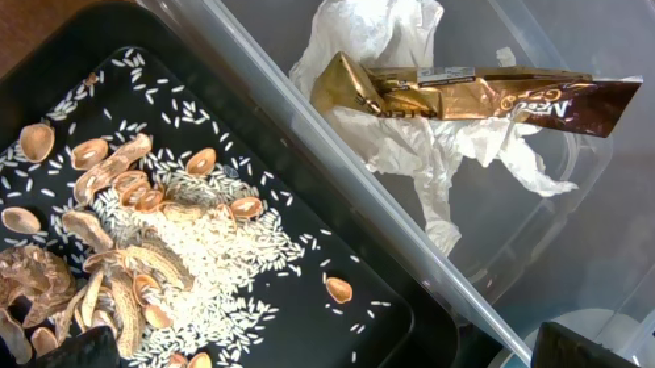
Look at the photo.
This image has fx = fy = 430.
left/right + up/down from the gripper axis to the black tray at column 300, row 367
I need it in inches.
left by 0.7 in and down by 5.7 in
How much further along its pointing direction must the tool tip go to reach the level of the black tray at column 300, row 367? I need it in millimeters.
approximately 125 mm
